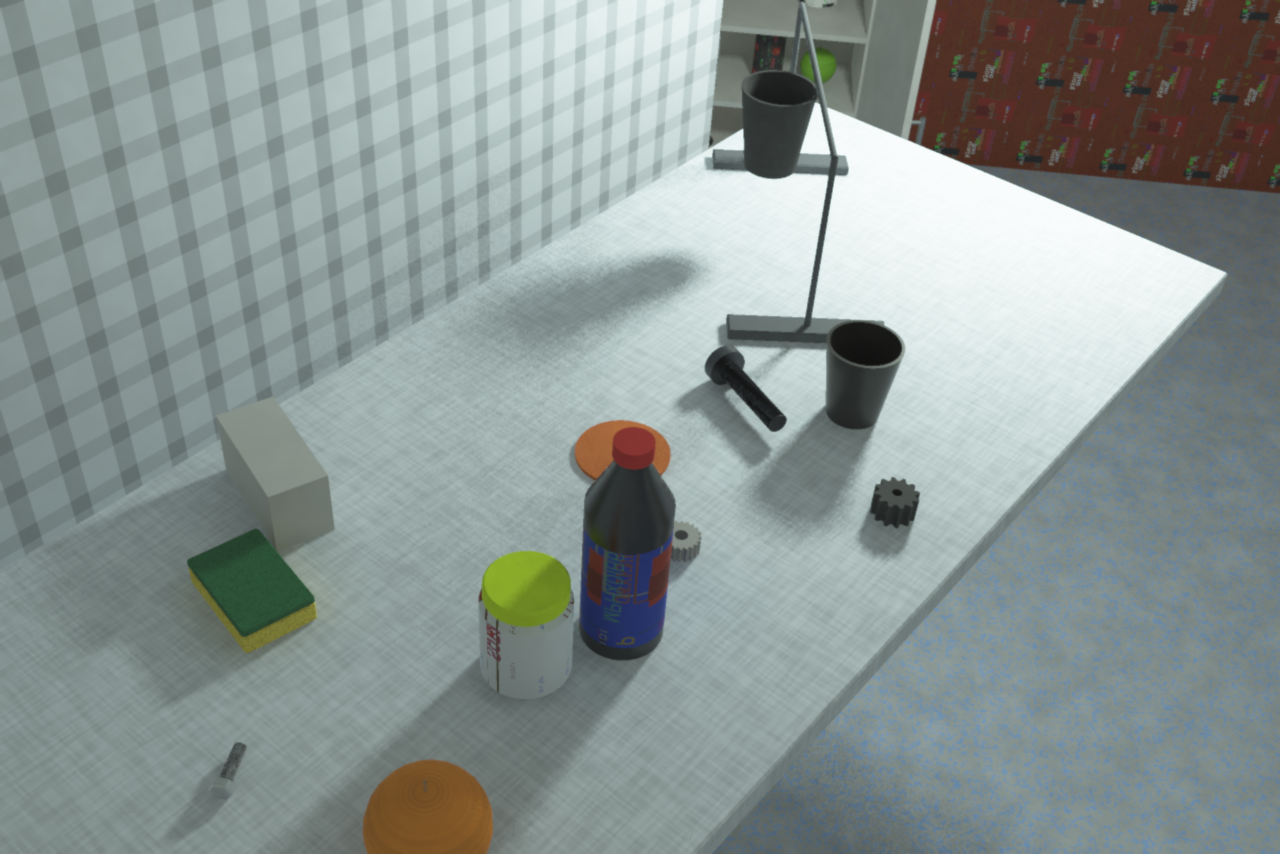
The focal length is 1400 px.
Which is the more faraway one, the sponge located at x=252, y=590 or pixel x=940, y=616?
A. the sponge located at x=252, y=590 B. pixel x=940, y=616
Answer: B. pixel x=940, y=616
Pixel x=520, y=552 closer than 45 cm to the lens?
A. Yes B. No
Answer: B. No
how far between the cup located at x=855, y=383 and the sponge located at x=252, y=590
A. 54.9 cm B. 26.4 cm C. 12.7 cm D. 6.1 cm
Answer: A. 54.9 cm
Between the bottle located at x=626, y=551 and the cup located at x=855, y=383, which is at greater depth?
A. the cup B. the bottle
Answer: A. the cup
Taking depth into account, what's the distance between pixel x=986, y=269 and the bottle located at x=626, y=551?
A. 36.1 cm B. 69.5 cm C. 133.8 cm
Answer: B. 69.5 cm
How far does the bolt located at x=228, y=773 lie from the point of view of this shot?
A. 33.9 cm B. 57.3 cm C. 96.8 cm
Answer: C. 96.8 cm
Along the viewing direction, how far away is pixel x=202, y=714?
A. 288.2 cm B. 60.5 cm C. 101.8 cm D. 171.3 cm
Answer: C. 101.8 cm
Could you estimate how far pixel x=986, y=269 is from the camera?
A. 291.4 cm B. 560.4 cm C. 78.8 cm D. 151.5 cm
Answer: D. 151.5 cm
